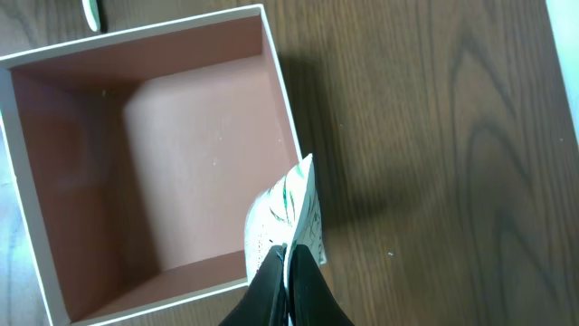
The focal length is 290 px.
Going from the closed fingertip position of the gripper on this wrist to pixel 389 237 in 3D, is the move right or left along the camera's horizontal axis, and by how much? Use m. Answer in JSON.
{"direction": "right", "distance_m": 0.107}

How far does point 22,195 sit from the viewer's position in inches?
7.63

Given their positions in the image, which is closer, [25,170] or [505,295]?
[25,170]

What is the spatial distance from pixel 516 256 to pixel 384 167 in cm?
17.7

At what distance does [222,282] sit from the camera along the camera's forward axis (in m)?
0.208

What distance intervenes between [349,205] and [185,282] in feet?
0.556

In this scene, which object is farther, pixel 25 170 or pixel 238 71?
pixel 238 71

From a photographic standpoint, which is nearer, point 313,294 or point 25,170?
point 313,294

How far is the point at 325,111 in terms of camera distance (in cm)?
30.3

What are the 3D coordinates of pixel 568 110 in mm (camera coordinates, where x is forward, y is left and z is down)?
(322, -312, -56)

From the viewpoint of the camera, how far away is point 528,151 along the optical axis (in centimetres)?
31.9

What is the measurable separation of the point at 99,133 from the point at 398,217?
31.2 centimetres

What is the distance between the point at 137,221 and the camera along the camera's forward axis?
285 millimetres

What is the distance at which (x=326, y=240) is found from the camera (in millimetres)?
301

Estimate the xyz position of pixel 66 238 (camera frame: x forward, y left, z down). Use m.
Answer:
(0.222, 0.168, 0.059)

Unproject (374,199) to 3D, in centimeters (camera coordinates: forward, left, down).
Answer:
(30.5, -9.2, 4.0)

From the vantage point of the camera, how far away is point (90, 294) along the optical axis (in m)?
0.232

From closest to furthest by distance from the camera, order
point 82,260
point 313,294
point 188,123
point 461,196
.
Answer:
point 313,294 → point 82,260 → point 188,123 → point 461,196

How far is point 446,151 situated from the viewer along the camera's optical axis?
31.2cm

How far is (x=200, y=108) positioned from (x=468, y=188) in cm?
29.3

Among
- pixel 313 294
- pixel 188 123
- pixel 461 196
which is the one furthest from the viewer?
pixel 461 196

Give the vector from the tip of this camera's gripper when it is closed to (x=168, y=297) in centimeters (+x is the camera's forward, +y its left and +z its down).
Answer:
(11.1, 8.3, 6.1)

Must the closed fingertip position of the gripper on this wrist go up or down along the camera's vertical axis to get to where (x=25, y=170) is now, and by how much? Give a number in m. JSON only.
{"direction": "up", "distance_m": 0.029}

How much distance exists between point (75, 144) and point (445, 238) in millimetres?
376

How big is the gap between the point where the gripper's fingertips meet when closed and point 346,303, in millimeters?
243

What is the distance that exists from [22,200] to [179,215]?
0.400 feet

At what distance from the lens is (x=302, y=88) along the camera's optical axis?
302 mm
